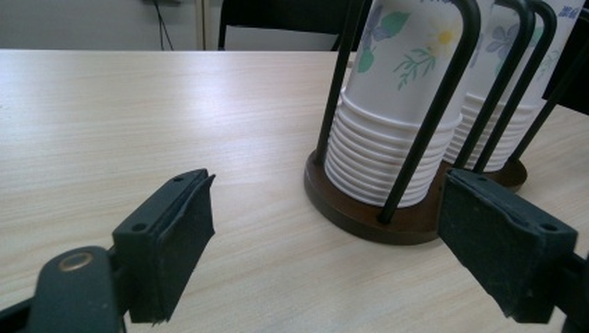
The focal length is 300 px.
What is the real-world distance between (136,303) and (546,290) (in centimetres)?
8.7

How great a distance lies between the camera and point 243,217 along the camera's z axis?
0.182 m

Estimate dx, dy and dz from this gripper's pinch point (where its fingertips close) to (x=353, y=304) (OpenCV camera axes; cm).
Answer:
(1.8, 5.8, 2.9)

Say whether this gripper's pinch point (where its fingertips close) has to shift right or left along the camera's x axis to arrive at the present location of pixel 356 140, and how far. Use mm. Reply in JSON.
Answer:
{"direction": "right", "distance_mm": 25}

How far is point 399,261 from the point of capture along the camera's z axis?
0.550 feet

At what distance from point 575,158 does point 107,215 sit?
424mm

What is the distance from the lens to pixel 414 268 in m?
0.165

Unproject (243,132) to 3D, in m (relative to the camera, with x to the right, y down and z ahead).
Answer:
(-0.045, -0.030, 0.268)

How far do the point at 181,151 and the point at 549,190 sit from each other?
0.304 metres

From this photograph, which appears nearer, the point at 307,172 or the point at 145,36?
the point at 307,172

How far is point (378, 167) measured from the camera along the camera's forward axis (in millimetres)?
172

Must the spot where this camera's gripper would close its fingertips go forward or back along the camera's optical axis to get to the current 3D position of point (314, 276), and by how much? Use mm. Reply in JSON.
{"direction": "forward", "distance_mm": 39}

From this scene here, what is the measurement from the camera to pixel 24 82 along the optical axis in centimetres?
29.5

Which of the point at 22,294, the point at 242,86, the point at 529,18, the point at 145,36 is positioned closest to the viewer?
the point at 22,294

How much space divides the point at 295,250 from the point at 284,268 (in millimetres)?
14

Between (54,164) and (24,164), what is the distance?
17 mm

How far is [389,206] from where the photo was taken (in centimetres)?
16.6

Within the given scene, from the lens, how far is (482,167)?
0.728ft

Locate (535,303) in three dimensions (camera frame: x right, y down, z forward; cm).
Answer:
(5.0, 2.9, 6.3)

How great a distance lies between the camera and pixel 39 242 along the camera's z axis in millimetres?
149

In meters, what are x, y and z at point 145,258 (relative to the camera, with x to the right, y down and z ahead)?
(-0.032, 0.020, 0.064)

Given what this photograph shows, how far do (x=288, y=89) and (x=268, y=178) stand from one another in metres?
0.187

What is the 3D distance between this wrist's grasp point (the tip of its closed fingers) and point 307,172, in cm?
9.3

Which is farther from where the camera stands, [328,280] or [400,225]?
[400,225]

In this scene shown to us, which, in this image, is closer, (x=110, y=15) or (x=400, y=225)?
(x=400, y=225)

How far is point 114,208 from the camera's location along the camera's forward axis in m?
0.173

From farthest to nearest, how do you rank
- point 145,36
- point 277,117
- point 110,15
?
point 145,36, point 110,15, point 277,117
